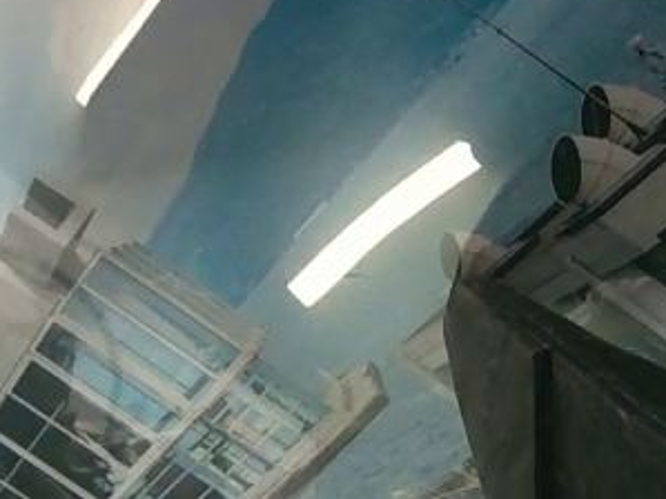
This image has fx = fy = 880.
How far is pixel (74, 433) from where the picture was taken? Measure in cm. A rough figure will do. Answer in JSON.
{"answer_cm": 21}
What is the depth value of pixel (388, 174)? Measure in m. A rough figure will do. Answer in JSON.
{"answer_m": 0.14}
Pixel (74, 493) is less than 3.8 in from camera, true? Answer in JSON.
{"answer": false}
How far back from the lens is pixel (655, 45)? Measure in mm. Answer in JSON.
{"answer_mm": 121}
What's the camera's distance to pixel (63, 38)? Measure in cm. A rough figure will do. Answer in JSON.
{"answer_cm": 14}
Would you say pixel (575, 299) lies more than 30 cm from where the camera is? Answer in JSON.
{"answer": false}
